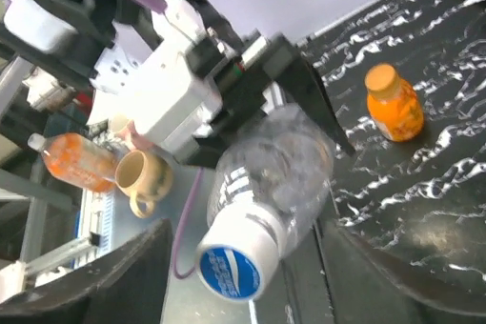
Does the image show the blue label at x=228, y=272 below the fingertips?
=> Yes.
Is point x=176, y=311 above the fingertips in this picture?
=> No.
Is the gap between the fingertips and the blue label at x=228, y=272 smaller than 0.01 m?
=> No.
